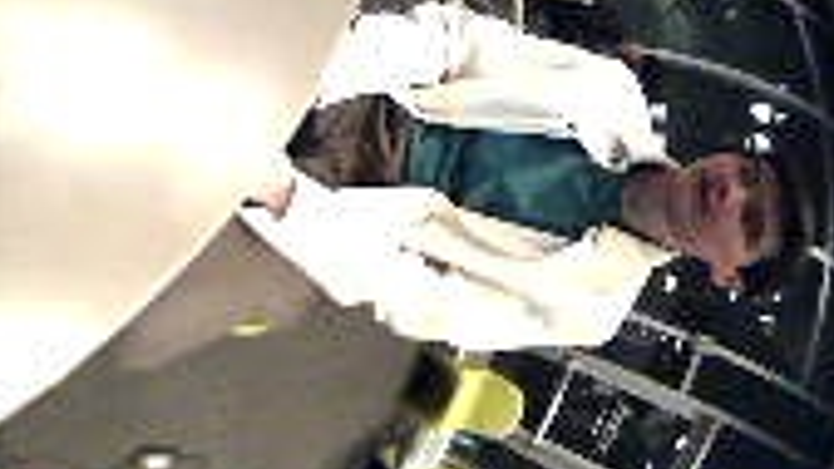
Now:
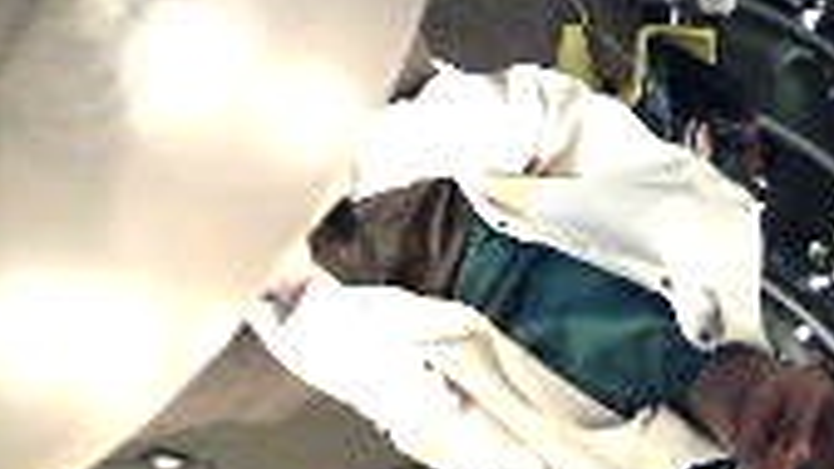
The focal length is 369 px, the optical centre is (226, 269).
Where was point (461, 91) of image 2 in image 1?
[385, 26]
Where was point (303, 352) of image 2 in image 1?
[300, 248]
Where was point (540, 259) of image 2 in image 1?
[470, 140]
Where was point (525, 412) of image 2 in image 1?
[495, 260]
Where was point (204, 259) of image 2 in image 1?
[293, 43]
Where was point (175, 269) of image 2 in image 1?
[279, 45]
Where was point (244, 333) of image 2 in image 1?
[249, 235]
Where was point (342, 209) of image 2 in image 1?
[308, 124]
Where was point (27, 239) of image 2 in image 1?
out of view
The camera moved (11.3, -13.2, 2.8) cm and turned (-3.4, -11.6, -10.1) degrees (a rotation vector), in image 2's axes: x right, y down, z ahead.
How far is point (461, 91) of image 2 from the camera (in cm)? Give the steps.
Match in image 1: (385, 26)
Lens distortion: too large to triangulate
Depth ≈ 34.2 cm
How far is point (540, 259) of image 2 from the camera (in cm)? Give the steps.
Match in image 1: (470, 140)
Lens distortion: too large to triangulate
Depth ≈ 35.3 cm
